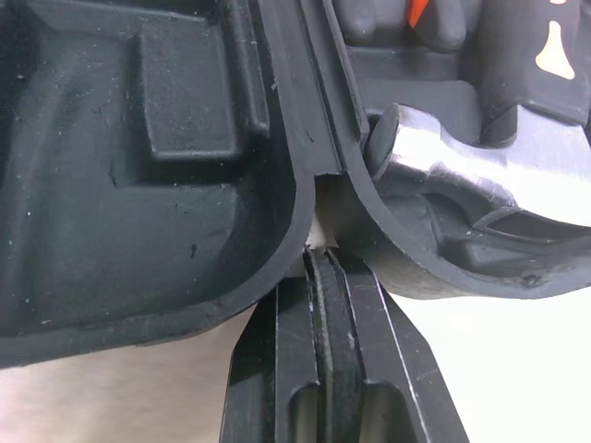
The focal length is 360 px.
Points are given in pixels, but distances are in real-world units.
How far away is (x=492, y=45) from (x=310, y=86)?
6.8 cm

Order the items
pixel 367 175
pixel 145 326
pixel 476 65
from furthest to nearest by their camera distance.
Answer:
pixel 476 65, pixel 367 175, pixel 145 326

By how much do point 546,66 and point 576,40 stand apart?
18mm

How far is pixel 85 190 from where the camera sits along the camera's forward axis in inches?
3.78

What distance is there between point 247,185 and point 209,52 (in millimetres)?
43

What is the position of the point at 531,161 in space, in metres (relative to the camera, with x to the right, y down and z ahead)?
(0.064, -0.016, 0.097)

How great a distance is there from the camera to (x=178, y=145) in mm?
95

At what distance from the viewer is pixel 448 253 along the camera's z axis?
101 millimetres

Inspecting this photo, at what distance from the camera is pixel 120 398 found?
90 mm

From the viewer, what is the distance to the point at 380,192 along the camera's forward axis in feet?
0.319

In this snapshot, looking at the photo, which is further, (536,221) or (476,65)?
(476,65)

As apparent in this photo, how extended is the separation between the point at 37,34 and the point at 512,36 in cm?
14.3

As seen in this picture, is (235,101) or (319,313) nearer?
(319,313)

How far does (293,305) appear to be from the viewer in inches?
2.66

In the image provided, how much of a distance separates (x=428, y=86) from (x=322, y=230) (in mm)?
56

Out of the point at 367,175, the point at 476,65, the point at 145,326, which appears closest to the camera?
the point at 145,326

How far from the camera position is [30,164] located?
0.094 m

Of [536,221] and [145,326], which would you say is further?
[536,221]

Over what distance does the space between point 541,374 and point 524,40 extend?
10.6 centimetres

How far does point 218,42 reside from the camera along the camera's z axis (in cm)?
11.0

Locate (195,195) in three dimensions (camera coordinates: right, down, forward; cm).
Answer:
(-2.8, -0.7, 10.1)

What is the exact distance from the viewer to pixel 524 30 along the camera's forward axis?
11.2cm

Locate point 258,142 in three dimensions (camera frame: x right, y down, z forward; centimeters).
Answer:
(-0.9, -2.0, 9.3)
